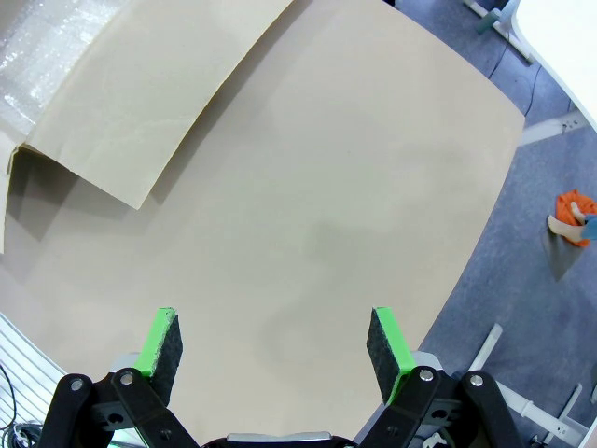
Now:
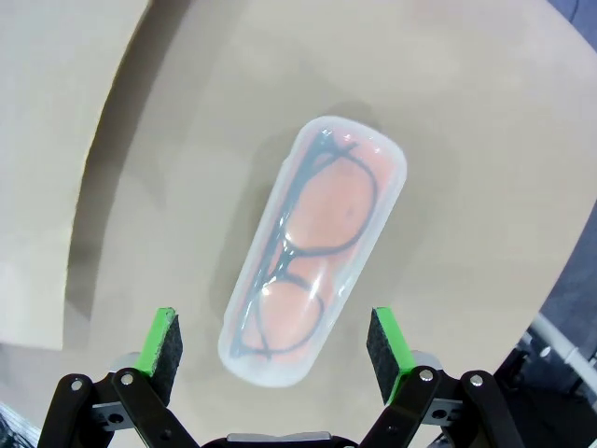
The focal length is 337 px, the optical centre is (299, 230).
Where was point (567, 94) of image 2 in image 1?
[478, 111]
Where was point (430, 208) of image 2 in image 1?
[397, 158]
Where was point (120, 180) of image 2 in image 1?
[224, 113]
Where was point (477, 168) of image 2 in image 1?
[422, 141]
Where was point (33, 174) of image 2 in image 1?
[189, 79]
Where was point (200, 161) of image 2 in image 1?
[275, 112]
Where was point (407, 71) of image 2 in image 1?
[386, 88]
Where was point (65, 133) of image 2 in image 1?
[216, 67]
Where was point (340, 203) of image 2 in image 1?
[348, 146]
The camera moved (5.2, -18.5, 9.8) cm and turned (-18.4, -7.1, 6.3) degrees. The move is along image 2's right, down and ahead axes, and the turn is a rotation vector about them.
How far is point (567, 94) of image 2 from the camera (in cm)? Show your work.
In image 1: (478, 111)
Lens distortion: too large to triangulate
Estimated depth ≈ 17.2 cm
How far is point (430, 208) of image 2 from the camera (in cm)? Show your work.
In image 1: (397, 158)
Lens distortion: too large to triangulate
Estimated depth ≈ 19.6 cm
